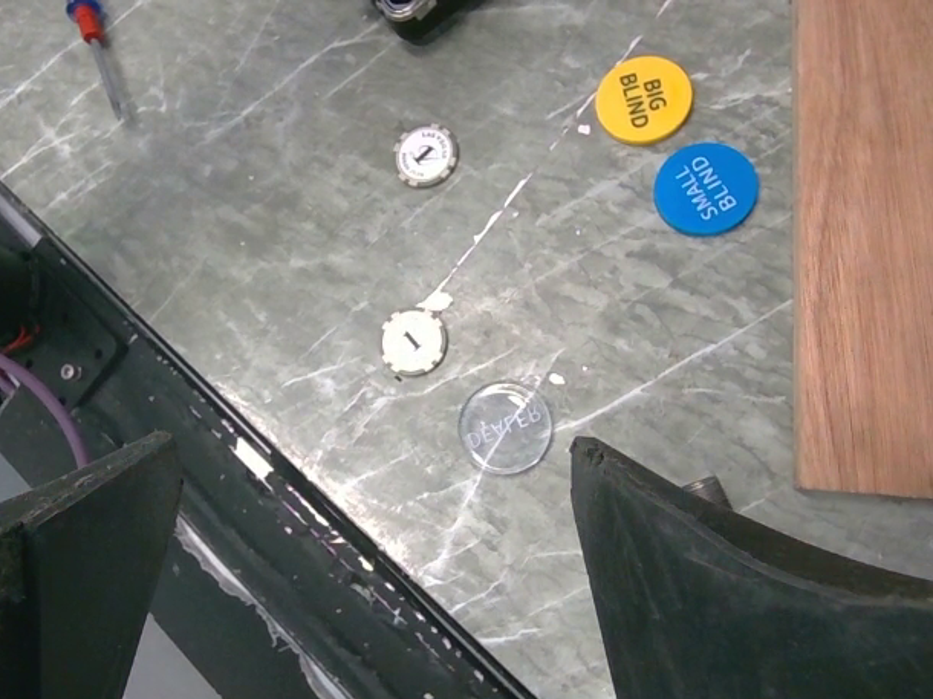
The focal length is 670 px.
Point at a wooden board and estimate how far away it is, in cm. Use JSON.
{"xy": [913, 191], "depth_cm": 31.0}
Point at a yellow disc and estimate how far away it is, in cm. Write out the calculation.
Pixel: (644, 91)
Edges: (595, 100), (692, 100)
Span in the image = 692 − 595 = 97 px
True span ≈ 5.0 cm
Distance from the camera = focal length × true span ÷ span in the image = 670 × 5.0 ÷ 97 = 34.5 cm
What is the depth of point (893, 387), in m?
0.300
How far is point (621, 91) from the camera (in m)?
0.366
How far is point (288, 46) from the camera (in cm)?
44.0
